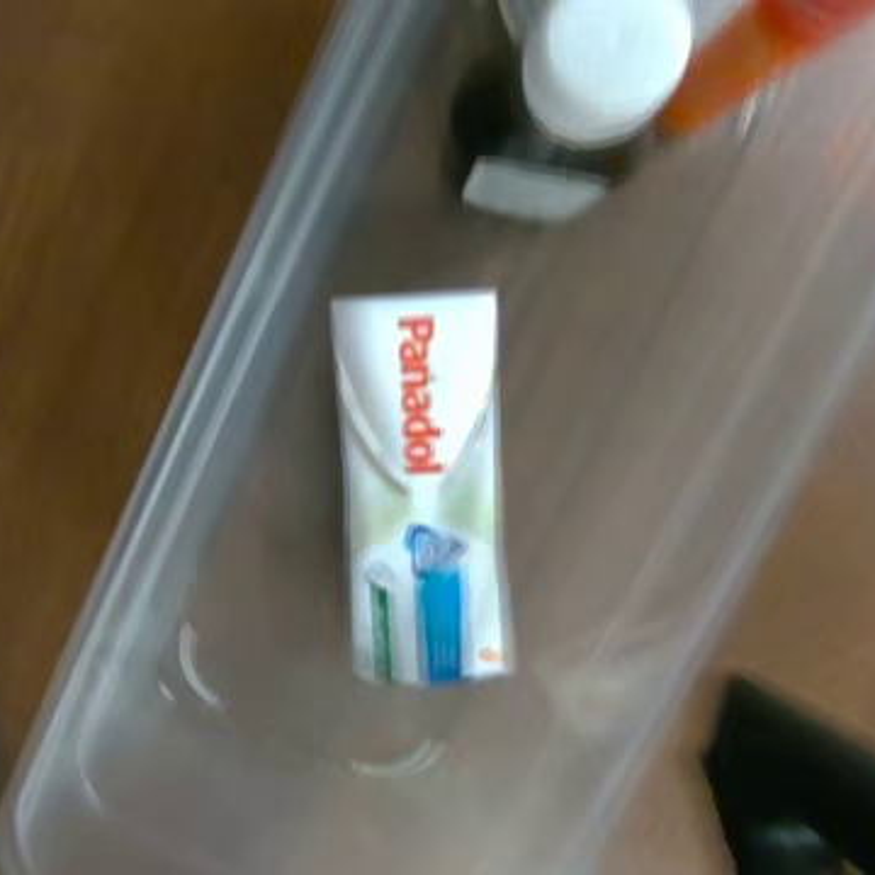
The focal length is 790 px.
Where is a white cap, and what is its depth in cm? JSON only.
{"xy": [608, 47], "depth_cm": 15.1}
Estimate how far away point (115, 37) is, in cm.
26.4
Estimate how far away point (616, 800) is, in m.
0.290
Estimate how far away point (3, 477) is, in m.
0.283
